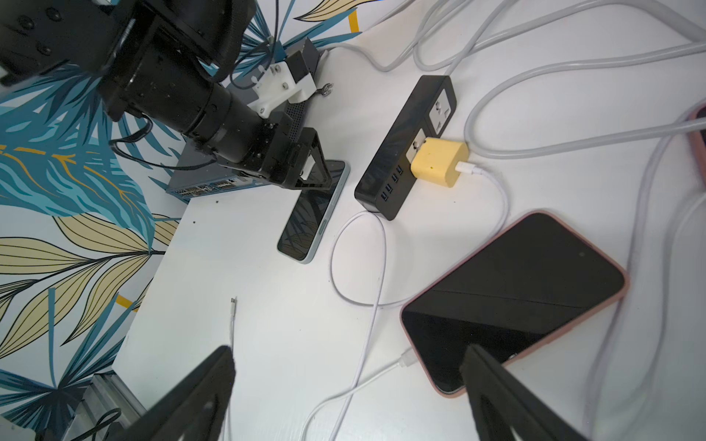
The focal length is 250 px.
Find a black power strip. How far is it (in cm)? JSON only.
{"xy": [405, 149], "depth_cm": 25.7}
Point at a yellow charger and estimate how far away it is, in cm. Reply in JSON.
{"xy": [439, 167], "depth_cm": 24.8}
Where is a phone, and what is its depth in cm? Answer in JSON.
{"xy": [516, 294], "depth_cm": 18.7}
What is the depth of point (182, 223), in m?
0.62
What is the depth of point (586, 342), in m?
0.16
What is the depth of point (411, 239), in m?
0.26
